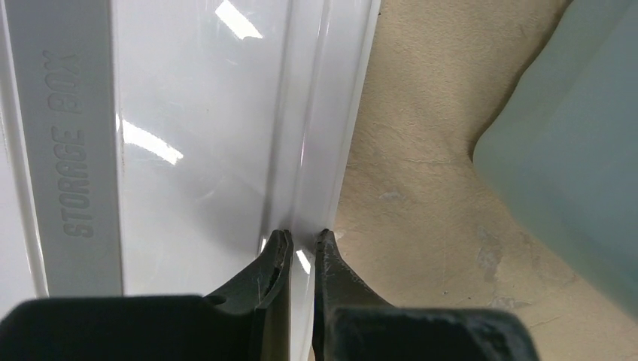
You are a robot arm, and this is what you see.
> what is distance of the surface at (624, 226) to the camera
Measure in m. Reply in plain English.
Close to 0.080m.
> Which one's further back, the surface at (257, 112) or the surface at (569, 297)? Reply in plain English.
The more distant is the surface at (569, 297).
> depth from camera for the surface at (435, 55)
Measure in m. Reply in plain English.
Estimated at 0.140m.
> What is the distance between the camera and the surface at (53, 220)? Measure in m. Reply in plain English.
Roughly 0.146m.
